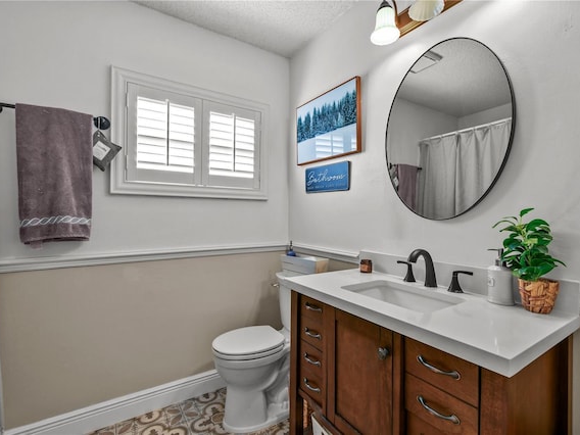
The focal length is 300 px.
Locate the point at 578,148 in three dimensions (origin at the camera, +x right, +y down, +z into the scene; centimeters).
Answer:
(101, -24, 100)

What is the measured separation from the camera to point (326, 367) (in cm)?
135

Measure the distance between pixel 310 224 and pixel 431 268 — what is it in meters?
1.09

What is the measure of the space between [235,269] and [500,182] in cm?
182

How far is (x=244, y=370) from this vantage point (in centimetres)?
174

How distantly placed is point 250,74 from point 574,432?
8.89 feet

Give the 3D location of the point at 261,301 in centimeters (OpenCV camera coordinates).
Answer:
(-23, 69, 246)

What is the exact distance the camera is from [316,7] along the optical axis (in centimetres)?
195

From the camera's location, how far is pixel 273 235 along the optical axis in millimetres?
2539

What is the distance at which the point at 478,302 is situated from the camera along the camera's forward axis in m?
1.14

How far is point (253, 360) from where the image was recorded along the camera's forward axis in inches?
68.8

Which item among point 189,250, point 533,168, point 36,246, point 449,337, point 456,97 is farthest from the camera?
point 189,250

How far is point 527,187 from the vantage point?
3.69 feet

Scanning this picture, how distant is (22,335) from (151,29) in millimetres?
2015

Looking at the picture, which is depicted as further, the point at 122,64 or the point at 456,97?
the point at 122,64

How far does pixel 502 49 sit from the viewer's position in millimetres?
1200

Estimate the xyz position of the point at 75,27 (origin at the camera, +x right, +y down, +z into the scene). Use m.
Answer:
(-1.27, -1.13, 1.81)

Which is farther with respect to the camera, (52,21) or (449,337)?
(52,21)

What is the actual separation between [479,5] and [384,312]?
4.53 ft

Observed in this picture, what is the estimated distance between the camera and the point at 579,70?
3.27 feet

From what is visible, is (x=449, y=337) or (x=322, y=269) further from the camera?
(x=322, y=269)

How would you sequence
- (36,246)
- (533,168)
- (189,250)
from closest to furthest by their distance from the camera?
(533,168) < (36,246) < (189,250)

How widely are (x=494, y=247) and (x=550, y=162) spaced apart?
380 mm
